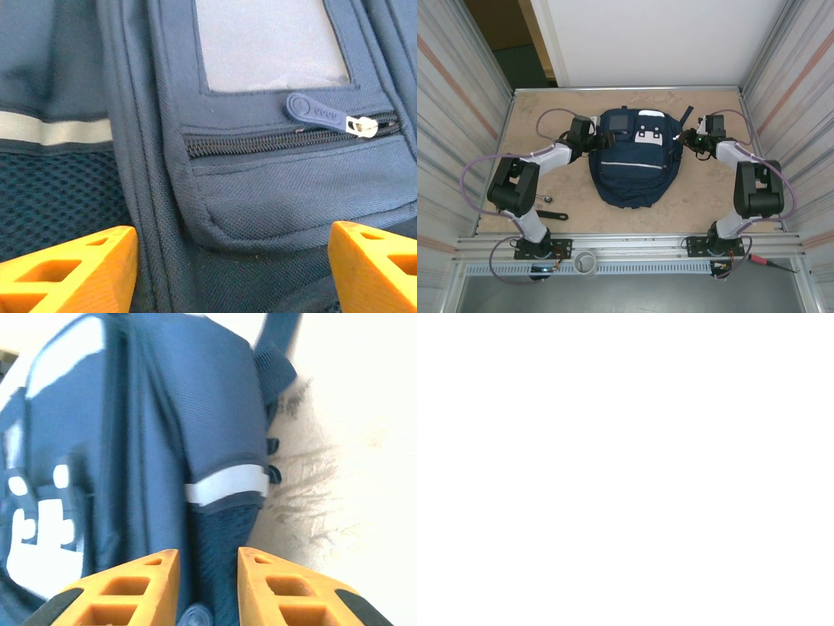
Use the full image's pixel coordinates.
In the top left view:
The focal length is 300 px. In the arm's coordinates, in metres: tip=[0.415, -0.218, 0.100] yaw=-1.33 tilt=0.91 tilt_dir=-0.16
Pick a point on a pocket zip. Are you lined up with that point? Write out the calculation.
Pocket zip: at (293, 134)
Going straight down, the gripper lands at: (228, 241)
Gap right in the image ≈ 0.030 m
Gap up in the image ≈ 0.042 m
Image right, in the arm's axes = (cos(yaw), sin(yaw)) = (cos(-1.33), sin(-1.33)) = (0.238, -0.971)
Image up, in the arm's axes = (-sin(yaw), cos(yaw)) = (0.971, 0.238)
Move = gap right · image right + gap up · image up = 0.030 · (0.238, -0.971) + 0.042 · (0.971, 0.238) = (0.048, -0.019) m
Target = tip + move = (0.415, -0.218) + (0.048, -0.019) = (0.463, -0.237) m
Distance to move = √(0.048² + (-0.019)²) = 0.052 m
Lined up (within 0.02 m)? 0.052 ≥ 0.02, so no
